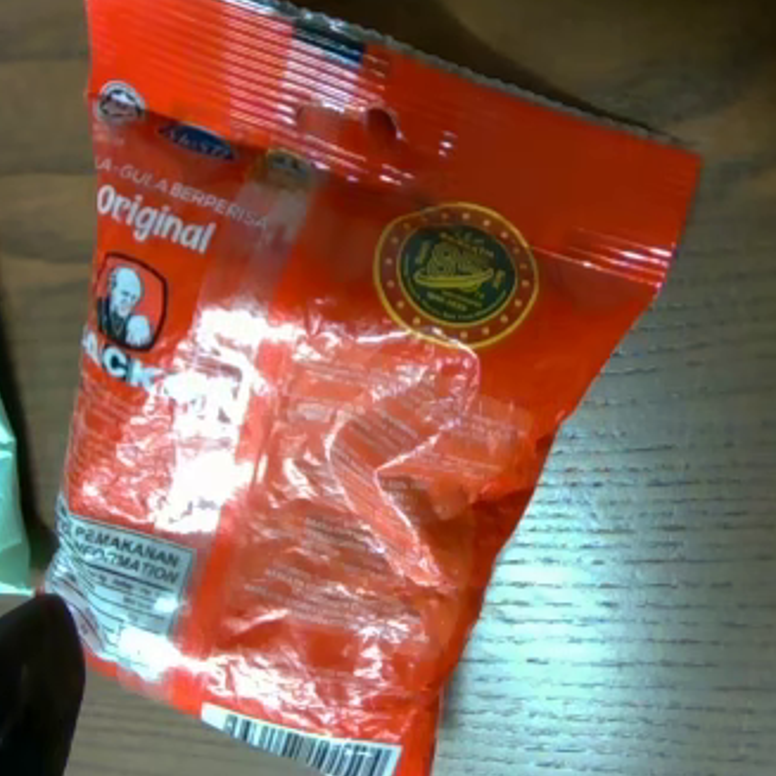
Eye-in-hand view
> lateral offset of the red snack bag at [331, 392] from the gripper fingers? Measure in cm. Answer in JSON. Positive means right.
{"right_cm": -2.2}
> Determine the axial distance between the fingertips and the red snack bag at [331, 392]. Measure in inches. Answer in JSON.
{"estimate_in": 2.1}
